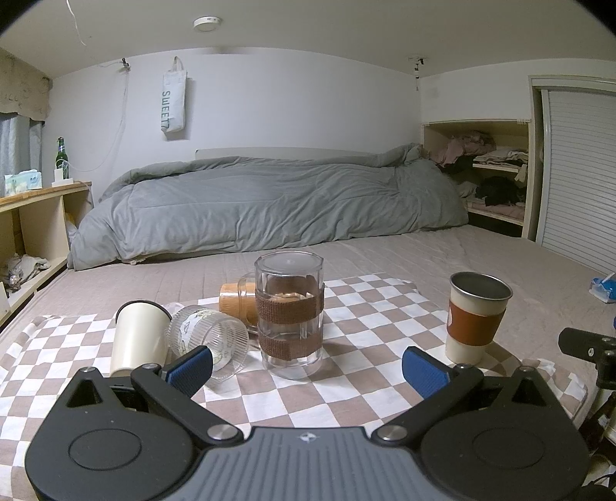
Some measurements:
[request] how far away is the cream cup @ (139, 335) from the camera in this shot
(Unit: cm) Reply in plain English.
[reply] The cream cup @ (139, 335) appears at a camera distance of 27.3cm.
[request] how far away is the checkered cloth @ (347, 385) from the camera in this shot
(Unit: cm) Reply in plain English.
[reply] By my estimate, the checkered cloth @ (347, 385) is 30.0cm from the camera.
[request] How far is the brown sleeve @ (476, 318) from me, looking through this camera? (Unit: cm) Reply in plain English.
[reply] The camera is separated from the brown sleeve @ (476, 318) by 28.1cm.
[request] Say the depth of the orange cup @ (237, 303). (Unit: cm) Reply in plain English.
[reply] The z-distance from the camera to the orange cup @ (237, 303) is 35.5cm.
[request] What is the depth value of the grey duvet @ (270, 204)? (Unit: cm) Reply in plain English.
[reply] The camera is separated from the grey duvet @ (270, 204) by 107.8cm.
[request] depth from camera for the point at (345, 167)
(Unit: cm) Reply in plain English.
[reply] The z-distance from the camera to the point at (345, 167) is 134.7cm.
